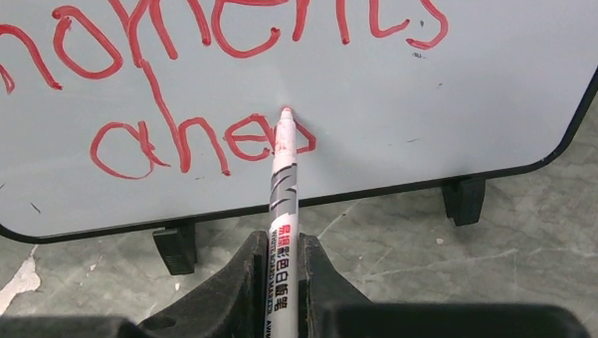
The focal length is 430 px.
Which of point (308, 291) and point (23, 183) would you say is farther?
point (23, 183)

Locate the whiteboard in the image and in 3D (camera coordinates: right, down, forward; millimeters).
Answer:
[491, 55], at (78, -46, 177)

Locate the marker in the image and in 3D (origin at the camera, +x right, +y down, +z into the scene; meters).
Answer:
(284, 204), at (-0.005, 0.012, 0.149)

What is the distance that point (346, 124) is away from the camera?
193 millimetres

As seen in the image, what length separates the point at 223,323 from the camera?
0.075 meters

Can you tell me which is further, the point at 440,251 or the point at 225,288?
the point at 440,251

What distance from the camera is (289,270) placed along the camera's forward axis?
12.6cm

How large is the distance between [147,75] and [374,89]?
0.298ft

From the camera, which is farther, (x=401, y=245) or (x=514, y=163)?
(x=401, y=245)

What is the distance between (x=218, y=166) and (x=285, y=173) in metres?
0.054

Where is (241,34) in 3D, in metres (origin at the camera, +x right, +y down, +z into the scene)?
(-0.021, -0.049, 0.160)

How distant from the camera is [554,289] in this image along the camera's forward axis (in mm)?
246

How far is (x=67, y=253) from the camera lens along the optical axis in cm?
24.4

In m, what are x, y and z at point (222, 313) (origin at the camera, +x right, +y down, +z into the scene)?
(-0.015, 0.028, 0.082)

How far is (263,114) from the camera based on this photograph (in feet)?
0.607

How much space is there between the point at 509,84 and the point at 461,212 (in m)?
0.074

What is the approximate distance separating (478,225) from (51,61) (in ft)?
0.755

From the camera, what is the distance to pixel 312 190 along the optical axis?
217 mm

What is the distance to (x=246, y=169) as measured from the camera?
20.4 centimetres
